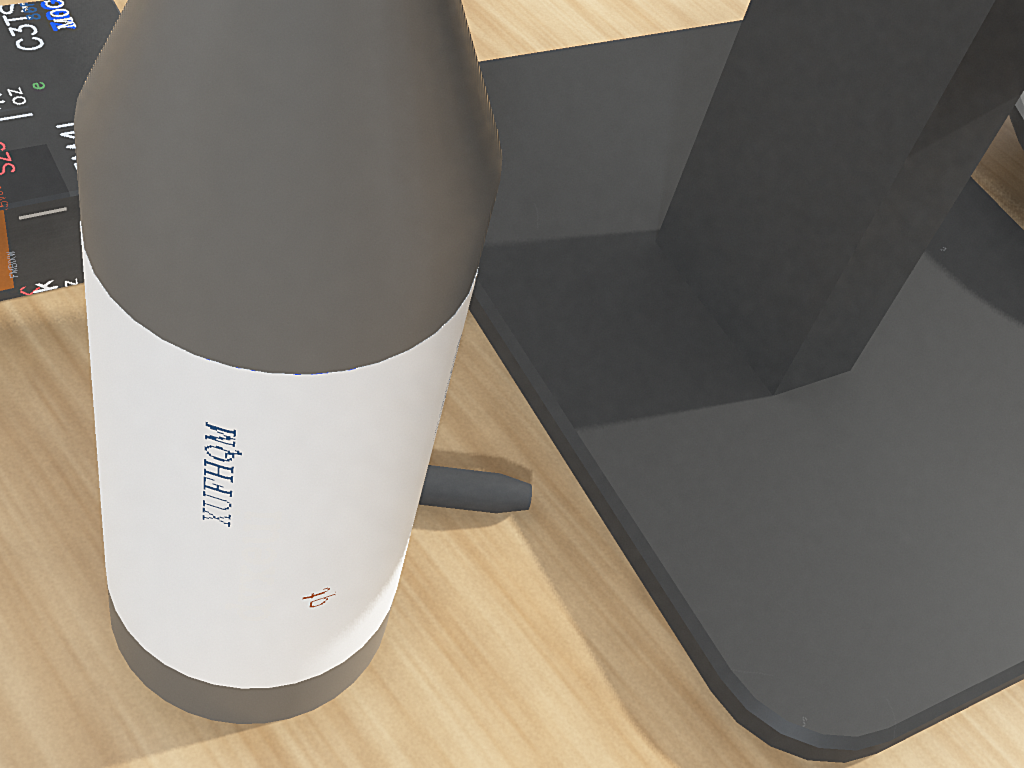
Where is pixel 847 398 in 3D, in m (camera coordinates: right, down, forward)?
(0.082, 0.004, 0.315)

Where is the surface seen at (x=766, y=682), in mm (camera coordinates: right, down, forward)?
(51, 60, 259)

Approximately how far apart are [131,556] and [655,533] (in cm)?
11.4

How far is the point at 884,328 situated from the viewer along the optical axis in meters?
0.334

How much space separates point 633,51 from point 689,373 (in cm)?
12.9

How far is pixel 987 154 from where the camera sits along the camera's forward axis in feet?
1.351

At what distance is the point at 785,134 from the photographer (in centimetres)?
28.3

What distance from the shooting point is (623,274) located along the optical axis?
0.327 m

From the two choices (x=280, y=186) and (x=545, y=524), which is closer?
(x=280, y=186)

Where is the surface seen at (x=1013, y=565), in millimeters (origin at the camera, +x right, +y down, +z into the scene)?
(114, 41, 291)

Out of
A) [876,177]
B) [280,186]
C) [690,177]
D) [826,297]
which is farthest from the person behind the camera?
[690,177]

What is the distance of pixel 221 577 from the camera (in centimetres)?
20.2

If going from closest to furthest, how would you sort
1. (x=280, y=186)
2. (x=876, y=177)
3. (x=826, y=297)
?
(x=280, y=186) → (x=876, y=177) → (x=826, y=297)

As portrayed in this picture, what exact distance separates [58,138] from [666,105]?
0.174 meters

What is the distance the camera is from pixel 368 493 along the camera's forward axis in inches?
7.64

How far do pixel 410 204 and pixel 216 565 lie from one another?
0.249ft

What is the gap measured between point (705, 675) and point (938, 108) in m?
0.122

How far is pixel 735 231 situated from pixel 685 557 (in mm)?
82

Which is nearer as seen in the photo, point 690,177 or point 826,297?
point 826,297

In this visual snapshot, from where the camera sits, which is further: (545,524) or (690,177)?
(690,177)

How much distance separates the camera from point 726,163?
0.303 m

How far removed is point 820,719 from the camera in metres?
0.256

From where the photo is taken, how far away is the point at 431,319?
0.170 m
